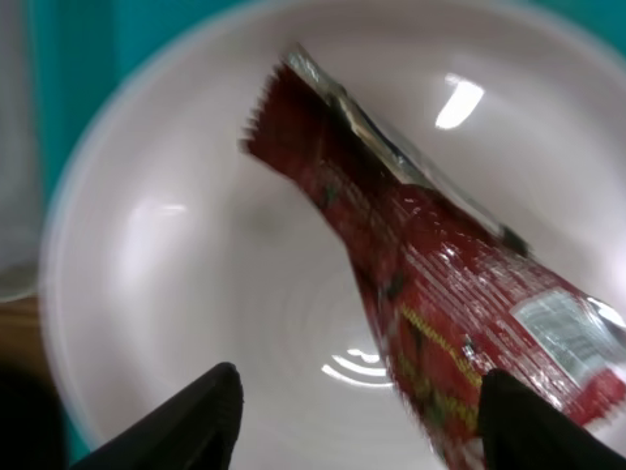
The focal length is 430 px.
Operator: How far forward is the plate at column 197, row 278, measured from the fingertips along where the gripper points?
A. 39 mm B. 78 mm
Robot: A
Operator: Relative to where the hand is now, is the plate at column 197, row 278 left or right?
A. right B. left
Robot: B
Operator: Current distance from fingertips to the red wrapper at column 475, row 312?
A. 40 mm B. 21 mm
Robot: A
